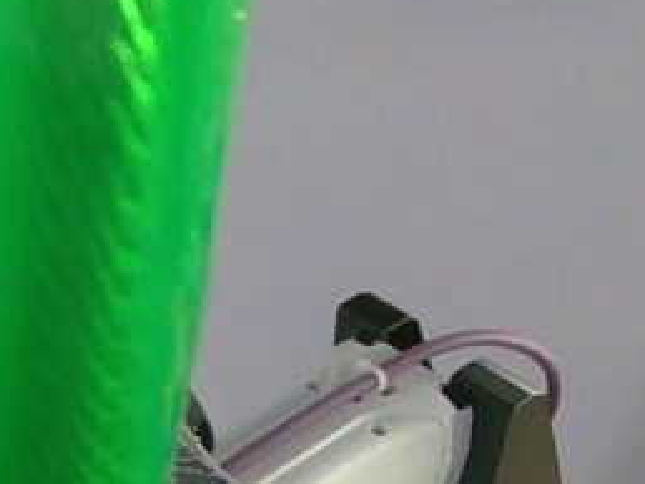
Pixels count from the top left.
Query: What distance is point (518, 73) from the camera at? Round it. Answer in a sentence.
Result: The distance between the camera and point (518, 73) comes out to 34 inches.
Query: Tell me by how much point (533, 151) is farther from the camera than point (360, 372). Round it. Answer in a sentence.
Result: Taking point (360, 372) as the reference, point (533, 151) is farther away by 16 inches.
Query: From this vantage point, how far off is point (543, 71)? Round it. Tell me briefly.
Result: The distance between the lens and point (543, 71) is 34 inches.
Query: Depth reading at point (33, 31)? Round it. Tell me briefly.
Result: Point (33, 31) appears at a camera distance of 2 inches.
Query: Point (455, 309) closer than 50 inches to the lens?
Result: yep
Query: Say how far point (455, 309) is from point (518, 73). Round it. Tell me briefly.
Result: As the crow flies, point (455, 309) to point (518, 73) is 7 inches.
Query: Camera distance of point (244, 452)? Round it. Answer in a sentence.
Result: In this image, the depth of point (244, 452) is roughly 16 inches.
